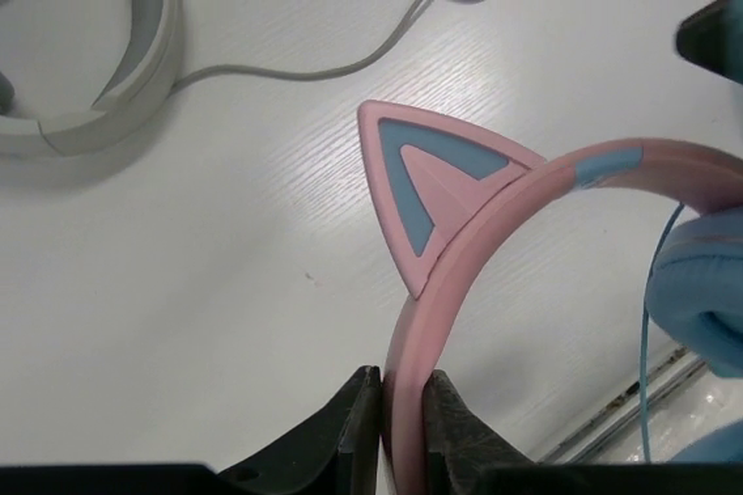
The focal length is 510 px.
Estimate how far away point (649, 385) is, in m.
0.370
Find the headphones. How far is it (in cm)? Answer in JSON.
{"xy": [138, 88], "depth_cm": 30.2}
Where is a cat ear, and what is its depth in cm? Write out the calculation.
Position in the image: (434, 166)
Edges: (358, 114), (469, 219)
Size in pixels = sqrt((469 - 358)^2 + (219 - 114)^2) = 153 px
True size: about 4.2 cm
Distance from the camera = focal length * true size / size in pixels = 510 * 4.2 / 153 = 14.0 cm
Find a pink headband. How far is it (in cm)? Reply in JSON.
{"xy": [446, 216], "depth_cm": 13.9}
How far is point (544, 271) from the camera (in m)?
0.365
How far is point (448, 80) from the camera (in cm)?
36.2
